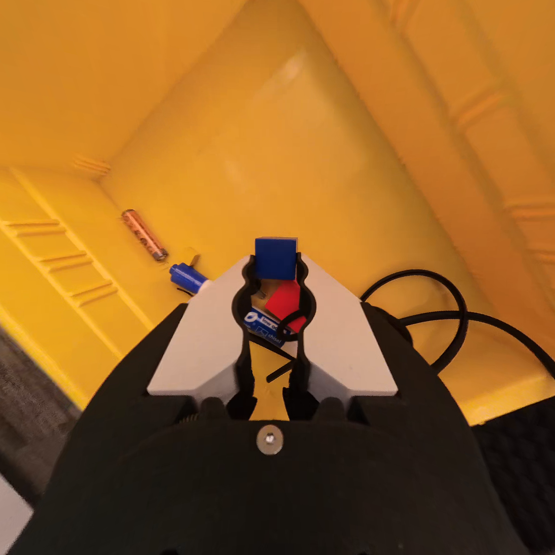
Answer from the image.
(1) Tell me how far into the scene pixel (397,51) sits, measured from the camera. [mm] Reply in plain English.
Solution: Looking through the camera, pixel (397,51) is about 102 mm away.
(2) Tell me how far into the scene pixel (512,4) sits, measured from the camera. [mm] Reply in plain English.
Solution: Looking through the camera, pixel (512,4) is about 63 mm away.
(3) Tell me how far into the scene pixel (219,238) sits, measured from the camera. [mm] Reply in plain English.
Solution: Looking through the camera, pixel (219,238) is about 181 mm away.
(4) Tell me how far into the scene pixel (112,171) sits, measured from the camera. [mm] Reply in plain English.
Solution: Looking through the camera, pixel (112,171) is about 180 mm away.
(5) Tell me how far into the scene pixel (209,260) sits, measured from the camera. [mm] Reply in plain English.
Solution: Looking through the camera, pixel (209,260) is about 187 mm away.
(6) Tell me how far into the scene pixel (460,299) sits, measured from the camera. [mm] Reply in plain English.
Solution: Looking through the camera, pixel (460,299) is about 150 mm away.
